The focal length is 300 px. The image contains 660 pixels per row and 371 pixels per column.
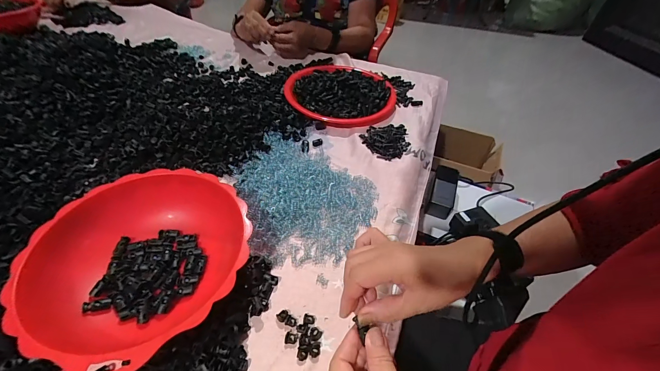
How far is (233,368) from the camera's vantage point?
0.313 m

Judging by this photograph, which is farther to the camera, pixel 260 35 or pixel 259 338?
pixel 260 35

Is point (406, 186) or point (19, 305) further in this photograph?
point (406, 186)

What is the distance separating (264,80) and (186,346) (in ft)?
1.992

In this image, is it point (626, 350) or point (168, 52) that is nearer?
point (626, 350)

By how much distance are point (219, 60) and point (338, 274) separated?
0.727 meters

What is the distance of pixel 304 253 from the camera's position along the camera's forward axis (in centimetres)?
42.9

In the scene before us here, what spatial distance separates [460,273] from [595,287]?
0.123m

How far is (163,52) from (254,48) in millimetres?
250

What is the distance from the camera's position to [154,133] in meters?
0.539

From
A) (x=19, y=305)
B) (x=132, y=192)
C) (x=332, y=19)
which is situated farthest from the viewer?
(x=332, y=19)

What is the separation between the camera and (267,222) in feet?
1.476

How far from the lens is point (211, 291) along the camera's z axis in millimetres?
379

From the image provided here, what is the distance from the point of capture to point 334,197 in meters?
0.499

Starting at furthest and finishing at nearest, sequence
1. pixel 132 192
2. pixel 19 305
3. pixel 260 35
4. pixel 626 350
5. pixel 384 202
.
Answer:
pixel 260 35, pixel 384 202, pixel 132 192, pixel 19 305, pixel 626 350

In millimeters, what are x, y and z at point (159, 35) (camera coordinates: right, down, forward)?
(-546, -481, 949)

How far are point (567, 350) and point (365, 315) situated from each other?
0.186 meters

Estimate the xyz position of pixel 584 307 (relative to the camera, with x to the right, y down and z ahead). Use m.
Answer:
(0.238, 0.114, 0.277)

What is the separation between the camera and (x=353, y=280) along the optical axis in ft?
0.940

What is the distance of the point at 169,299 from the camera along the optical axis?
0.363 metres

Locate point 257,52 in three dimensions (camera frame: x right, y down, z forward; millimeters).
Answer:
(-221, -406, 904)

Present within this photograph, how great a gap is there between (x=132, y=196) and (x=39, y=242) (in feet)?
0.349

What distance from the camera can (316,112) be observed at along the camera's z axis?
650 mm
